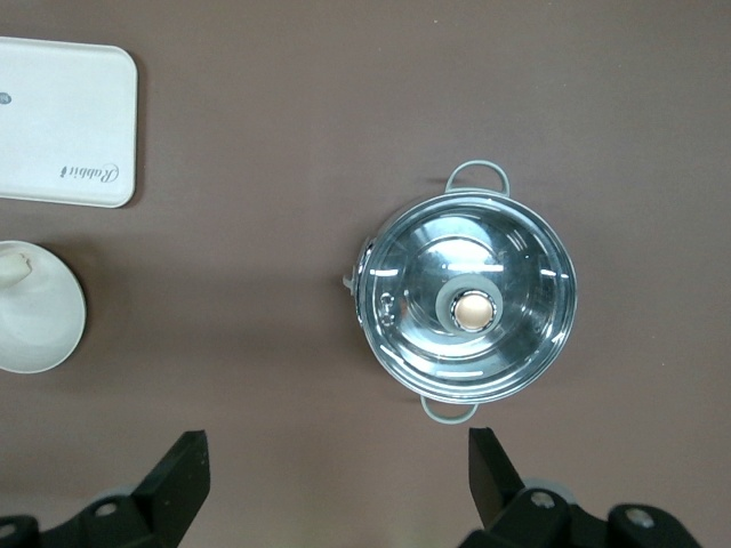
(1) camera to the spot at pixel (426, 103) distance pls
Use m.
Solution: ~0.596m
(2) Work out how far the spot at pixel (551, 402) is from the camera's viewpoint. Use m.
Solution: ~0.638m
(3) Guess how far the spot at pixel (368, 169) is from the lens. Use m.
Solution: ~0.612m
